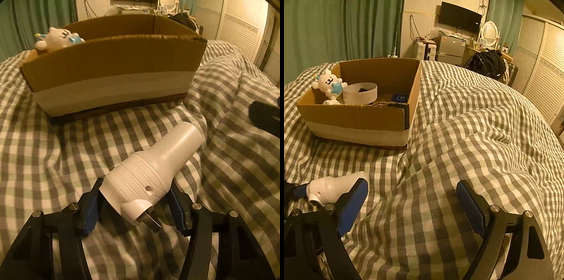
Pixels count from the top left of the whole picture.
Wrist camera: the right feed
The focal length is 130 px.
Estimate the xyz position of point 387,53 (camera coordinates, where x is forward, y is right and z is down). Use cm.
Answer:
(187.9, -60.3, -151.6)

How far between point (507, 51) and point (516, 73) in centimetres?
51.0

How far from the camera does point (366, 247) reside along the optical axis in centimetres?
10.9

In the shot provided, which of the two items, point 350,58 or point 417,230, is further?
point 350,58

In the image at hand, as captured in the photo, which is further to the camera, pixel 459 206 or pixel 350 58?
pixel 350 58

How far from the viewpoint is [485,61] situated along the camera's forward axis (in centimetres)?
109.1

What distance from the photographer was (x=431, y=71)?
1.426 feet

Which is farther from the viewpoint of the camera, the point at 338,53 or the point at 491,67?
the point at 338,53

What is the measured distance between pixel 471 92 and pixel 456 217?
32.5 cm

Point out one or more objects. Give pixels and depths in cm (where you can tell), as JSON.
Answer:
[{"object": "black bag", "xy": [487, 62], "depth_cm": 108.1}, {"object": "box", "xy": [356, 118], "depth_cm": 17.5}, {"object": "wall TV", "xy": [459, 16]}, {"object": "white round container", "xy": [360, 93], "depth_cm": 24.0}, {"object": "gingham duvet", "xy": [477, 133], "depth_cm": 19.5}, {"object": "white plush toy", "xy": [329, 85], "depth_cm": 20.0}]

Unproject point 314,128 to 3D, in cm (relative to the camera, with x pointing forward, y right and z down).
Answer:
(19.5, -21.3, -2.5)

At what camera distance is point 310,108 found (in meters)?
0.155

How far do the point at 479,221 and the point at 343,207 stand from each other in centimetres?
8.7

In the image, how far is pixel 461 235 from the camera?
3.11 inches

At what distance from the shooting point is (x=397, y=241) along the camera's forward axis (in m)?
0.093

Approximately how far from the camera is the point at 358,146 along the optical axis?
0.232 m

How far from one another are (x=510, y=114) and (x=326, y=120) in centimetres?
39.2

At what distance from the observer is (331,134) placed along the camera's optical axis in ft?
0.679
